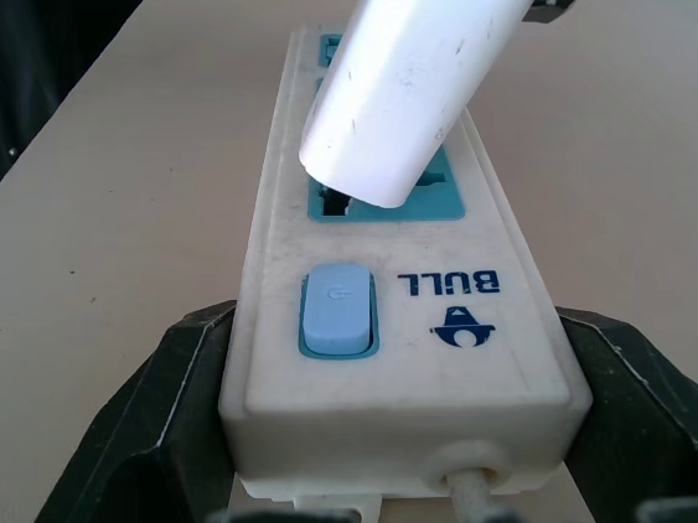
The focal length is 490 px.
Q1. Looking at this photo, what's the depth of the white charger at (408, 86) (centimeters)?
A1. approx. 8 centimeters

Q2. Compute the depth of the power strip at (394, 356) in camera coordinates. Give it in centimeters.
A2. approx. 8 centimeters

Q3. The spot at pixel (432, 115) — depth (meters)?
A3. approx. 0.08 meters

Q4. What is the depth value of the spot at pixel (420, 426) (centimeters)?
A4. approx. 7 centimeters

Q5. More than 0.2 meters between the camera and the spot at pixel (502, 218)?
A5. no

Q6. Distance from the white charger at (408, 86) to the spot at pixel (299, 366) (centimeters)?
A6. approx. 5 centimeters

